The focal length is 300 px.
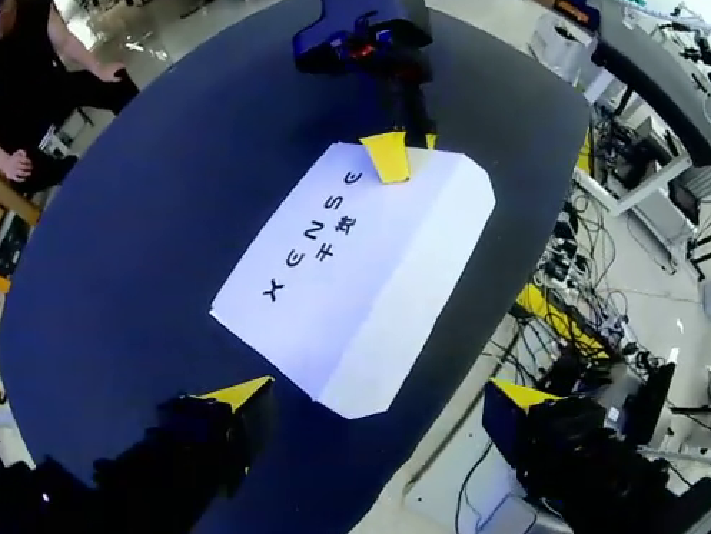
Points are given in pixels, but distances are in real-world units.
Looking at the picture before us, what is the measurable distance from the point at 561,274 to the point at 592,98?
74.9 centimetres

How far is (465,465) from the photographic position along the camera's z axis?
76.7 cm

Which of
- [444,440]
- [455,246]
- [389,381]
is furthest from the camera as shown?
[444,440]

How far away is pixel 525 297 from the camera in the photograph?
985mm

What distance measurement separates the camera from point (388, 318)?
16.7 centimetres

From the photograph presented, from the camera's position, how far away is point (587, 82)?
1163mm

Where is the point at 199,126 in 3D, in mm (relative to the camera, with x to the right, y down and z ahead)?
(-220, -194, 348)

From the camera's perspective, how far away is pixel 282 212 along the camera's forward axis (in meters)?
0.253

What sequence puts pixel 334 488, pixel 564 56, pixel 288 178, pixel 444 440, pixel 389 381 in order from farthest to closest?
pixel 564 56
pixel 444 440
pixel 288 178
pixel 334 488
pixel 389 381

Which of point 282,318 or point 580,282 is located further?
point 580,282

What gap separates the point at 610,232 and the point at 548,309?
2.198ft

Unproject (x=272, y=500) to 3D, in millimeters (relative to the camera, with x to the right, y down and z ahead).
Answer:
(-85, 221, 218)

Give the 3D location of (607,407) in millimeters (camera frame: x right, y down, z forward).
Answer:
(744, 422, 595)

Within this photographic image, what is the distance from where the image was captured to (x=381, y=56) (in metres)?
0.182

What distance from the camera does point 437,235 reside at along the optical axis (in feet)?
0.590

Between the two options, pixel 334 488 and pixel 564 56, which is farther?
pixel 564 56

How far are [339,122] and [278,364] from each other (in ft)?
0.941

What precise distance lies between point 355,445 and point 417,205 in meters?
0.209

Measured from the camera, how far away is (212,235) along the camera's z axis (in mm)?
297

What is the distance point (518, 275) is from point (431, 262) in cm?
15.8

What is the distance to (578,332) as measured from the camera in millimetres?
933

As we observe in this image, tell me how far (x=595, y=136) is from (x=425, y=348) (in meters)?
1.874
